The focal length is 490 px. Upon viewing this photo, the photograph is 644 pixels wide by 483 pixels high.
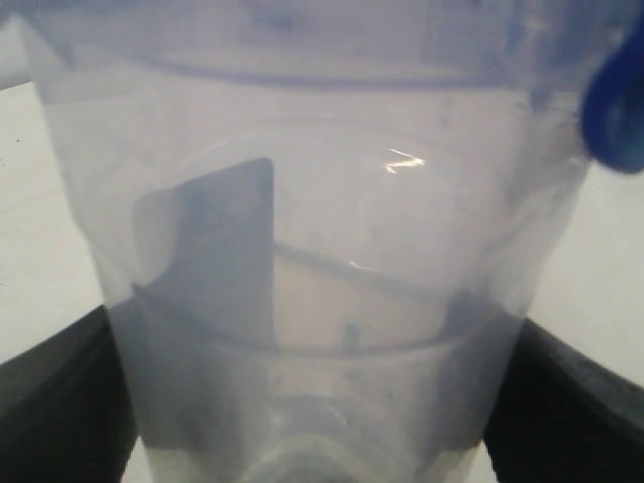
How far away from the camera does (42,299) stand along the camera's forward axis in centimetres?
22.9

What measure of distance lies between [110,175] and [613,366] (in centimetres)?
29.5

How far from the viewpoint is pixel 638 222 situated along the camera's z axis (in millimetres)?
391

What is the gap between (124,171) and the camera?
1.003 ft

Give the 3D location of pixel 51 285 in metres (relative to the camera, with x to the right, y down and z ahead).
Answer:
(-0.128, 0.032, 0.238)

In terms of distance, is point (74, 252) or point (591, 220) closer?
point (74, 252)

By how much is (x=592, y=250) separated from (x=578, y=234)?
19 millimetres

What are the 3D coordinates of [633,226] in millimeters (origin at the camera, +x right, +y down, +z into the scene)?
(240, 6, 384)

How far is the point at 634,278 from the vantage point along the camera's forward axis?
1.038ft

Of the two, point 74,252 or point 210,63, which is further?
point 210,63

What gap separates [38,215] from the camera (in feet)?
0.937

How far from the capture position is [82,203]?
29.8cm

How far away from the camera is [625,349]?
0.834 ft

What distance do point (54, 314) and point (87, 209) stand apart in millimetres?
89

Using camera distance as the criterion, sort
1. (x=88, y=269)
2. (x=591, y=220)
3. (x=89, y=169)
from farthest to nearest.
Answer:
(x=591, y=220), (x=89, y=169), (x=88, y=269)

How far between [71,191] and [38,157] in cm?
6.2

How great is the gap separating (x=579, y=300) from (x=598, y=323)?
1.9cm

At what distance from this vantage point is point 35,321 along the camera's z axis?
0.217m

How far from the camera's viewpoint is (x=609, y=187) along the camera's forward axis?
1.479ft

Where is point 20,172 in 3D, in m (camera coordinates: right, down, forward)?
(-0.195, -0.030, 0.325)

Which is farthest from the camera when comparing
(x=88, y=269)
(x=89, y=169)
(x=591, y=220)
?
(x=591, y=220)
